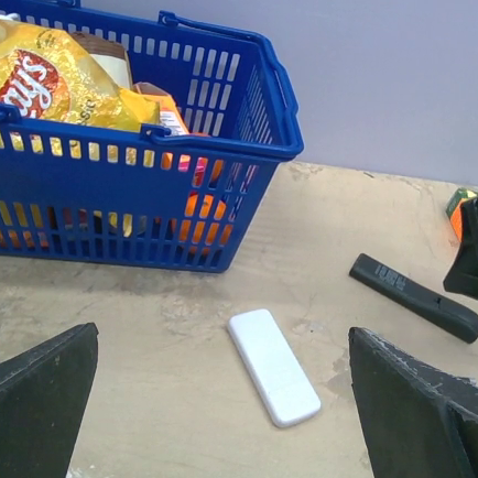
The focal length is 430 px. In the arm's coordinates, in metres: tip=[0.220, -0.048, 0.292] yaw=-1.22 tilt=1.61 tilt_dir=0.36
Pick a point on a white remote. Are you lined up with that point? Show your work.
White remote: pixel (289, 397)
Going straight down, the gripper lands: below the image
Gap right in the image ≈ 0.108 m
Gap up in the image ≈ 0.118 m
Image right, in the arm's axes = (cos(yaw), sin(yaw)) = (cos(-1.22), sin(-1.22)) = (0.344, -0.939)
Image up, in the arm's axes = (-sin(yaw), cos(yaw)) = (0.939, 0.344)
Move = gap right × image right + gap up × image up = 0.108 × (0.344, -0.939) + 0.118 × (0.939, 0.344) = (0.148, -0.061) m
New position = tip + move = (0.220, -0.048) + (0.148, -0.061) = (0.368, -0.109) m
Length of the move = √(0.148² + (-0.061)²) = 0.160 m
Lined up (within 0.02 m)? 0.160 ≥ 0.02, so no
